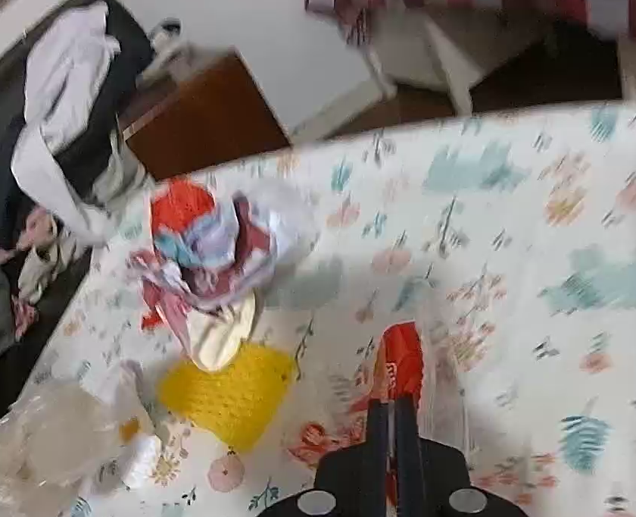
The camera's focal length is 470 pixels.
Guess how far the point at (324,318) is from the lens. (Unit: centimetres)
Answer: 25.1
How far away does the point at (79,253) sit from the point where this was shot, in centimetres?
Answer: 82.3
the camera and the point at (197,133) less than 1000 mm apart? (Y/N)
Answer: Y
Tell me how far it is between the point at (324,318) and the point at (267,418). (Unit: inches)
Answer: 2.5
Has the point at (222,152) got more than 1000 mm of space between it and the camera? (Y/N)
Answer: N
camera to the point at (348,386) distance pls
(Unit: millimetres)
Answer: 214
